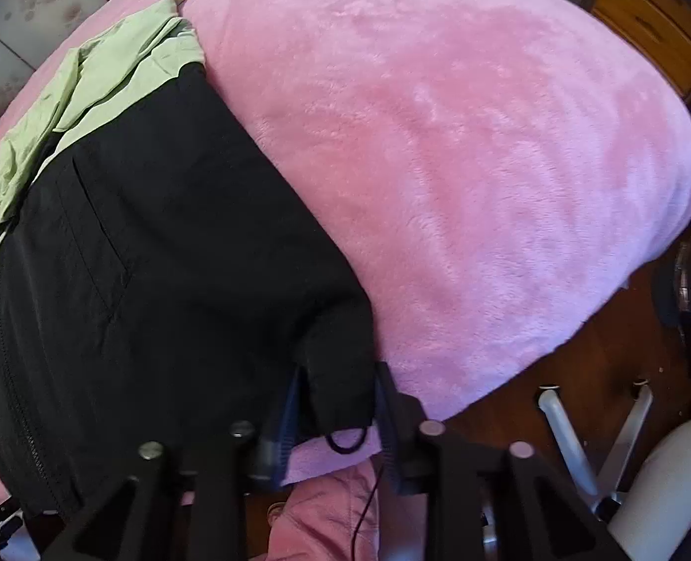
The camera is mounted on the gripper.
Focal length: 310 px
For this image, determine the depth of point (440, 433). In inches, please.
around 2.9 inches

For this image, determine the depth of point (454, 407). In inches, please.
around 4.6 inches

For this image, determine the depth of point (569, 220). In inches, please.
around 4.3 inches

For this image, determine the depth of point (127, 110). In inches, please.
around 5.4 inches

